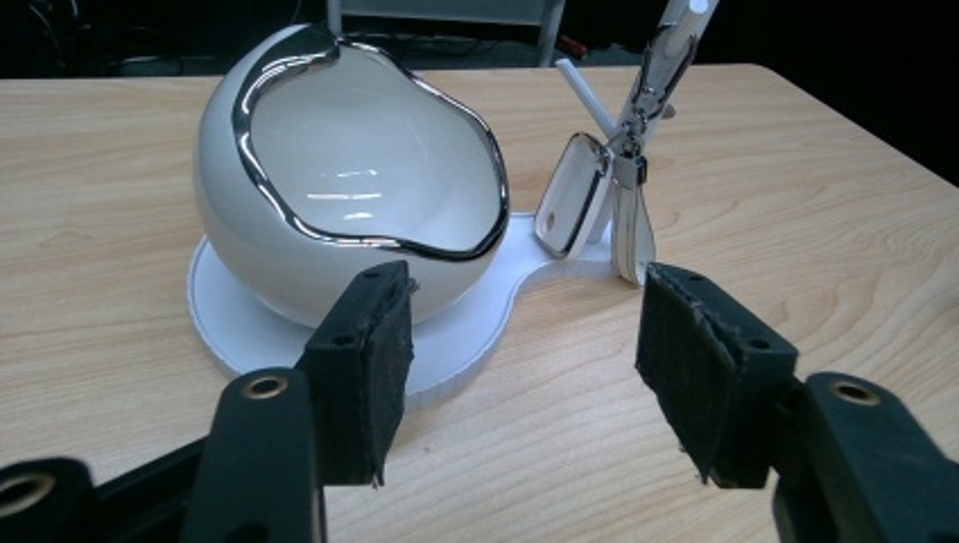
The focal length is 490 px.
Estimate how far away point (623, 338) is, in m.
0.28
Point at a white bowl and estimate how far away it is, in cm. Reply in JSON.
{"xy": [351, 173], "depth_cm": 25.5}
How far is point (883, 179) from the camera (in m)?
0.47
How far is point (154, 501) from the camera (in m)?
0.06
